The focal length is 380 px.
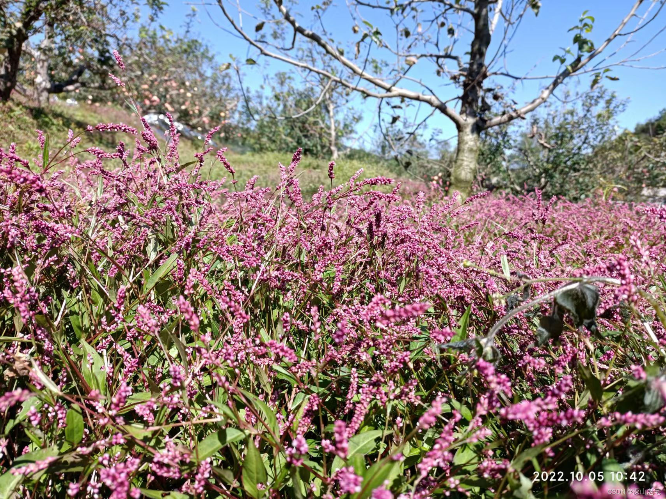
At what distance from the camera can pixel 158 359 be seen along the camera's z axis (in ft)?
4.24

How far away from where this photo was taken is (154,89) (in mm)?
24603

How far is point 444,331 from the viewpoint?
2.79 feet

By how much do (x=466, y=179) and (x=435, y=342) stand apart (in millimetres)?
5760

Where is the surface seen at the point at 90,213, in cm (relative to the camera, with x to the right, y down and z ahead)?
(-123, -18, 192)

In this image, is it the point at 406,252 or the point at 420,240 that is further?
the point at 406,252

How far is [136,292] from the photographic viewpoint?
4.62 feet

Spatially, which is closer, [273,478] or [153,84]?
[273,478]

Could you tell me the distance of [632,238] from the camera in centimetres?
93

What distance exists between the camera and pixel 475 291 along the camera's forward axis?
4.77 ft

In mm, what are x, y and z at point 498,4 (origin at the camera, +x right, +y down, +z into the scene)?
(2697, -3989, 6154)

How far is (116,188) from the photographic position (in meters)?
1.59

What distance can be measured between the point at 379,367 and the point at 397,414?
190mm

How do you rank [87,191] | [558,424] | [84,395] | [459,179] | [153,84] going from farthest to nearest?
[153,84] → [459,179] → [87,191] → [84,395] → [558,424]

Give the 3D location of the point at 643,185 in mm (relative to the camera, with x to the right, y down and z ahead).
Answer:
(8456, -1738, 10291)

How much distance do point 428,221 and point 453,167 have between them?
5.27 metres

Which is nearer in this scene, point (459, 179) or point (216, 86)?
point (459, 179)

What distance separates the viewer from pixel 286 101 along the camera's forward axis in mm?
23409

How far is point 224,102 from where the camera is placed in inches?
1115

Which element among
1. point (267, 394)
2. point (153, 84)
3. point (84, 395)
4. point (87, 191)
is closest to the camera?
point (84, 395)

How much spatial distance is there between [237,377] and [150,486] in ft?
1.16

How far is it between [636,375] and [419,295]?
2.44 feet

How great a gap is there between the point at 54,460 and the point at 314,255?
1.10 metres
